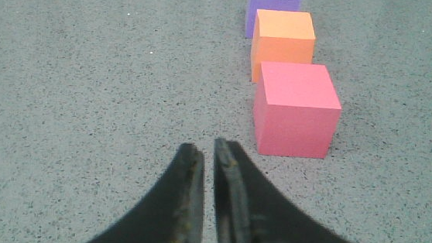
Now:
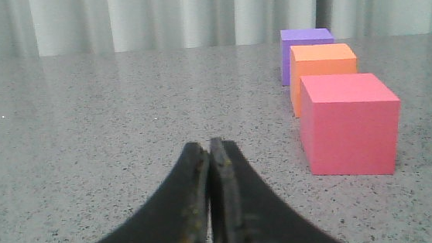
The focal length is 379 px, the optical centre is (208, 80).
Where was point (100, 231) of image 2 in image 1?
[71, 206]
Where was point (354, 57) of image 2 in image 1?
[313, 37]
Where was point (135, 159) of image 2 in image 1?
[101, 123]
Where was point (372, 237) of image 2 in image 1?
hidden
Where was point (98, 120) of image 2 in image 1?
[62, 66]
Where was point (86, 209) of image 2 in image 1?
[57, 180]
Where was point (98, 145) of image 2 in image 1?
[64, 102]
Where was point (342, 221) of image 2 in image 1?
hidden
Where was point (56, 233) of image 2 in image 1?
[32, 205]
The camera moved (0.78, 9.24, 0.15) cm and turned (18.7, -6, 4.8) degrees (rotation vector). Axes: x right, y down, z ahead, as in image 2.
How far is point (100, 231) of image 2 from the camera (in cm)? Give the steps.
Same point in image 1: (71, 206)
Lens distortion: small
Without the rotation = (71, 206) rotated by (-18.7, 6, -4.8) degrees = (112, 371)
Disparity in y = 371 - 231 = 140 px
Pixels from centre = 371 - 80 = 291 px
Depth = (focal length × move down - pixels from centre × move ahead) / disparity = (379 × 9.24 - 291 × 0.15) / 140 = (3501.96 - 43.65) / 140 = 3458.31 / 140 = 24.7 cm
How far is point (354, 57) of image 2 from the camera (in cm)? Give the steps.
Same point in image 1: (313, 37)
Lens distortion: small
Without the rotation = (313, 37) rotated by (-18.7, 6, -4.8) degrees = (360, 152)
Disparity in y = 152 - 57 = 95 px
Pixels from centre = 152 - 80 = 72 px
Depth = (focal length × move down - pixels from centre × move ahead) / disparity = (379 × 9.24 - 72 × 0.15) / 95 = (3501.96 - 10.8) / 95 = 3491.16 / 95 = 36.7 cm
